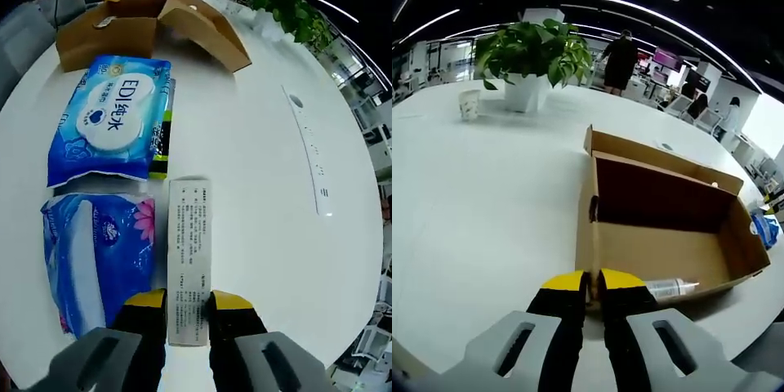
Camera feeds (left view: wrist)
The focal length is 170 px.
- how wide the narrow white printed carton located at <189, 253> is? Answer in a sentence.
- The narrow white printed carton located at <189, 253> is approximately 1.1 in in width.
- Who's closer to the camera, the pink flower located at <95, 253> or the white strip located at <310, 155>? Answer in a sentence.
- Looking at the pink flower located at <95, 253> and the white strip located at <310, 155>, the camera sits closer to the pink flower.
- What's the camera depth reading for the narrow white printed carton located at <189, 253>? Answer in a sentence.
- Measured from the camera, the narrow white printed carton located at <189, 253> is 4.2 in away.
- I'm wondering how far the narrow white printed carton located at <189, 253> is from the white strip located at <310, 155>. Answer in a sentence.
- The white strip located at <310, 155> and the narrow white printed carton located at <189, 253> sit about 11.5 in from each other.
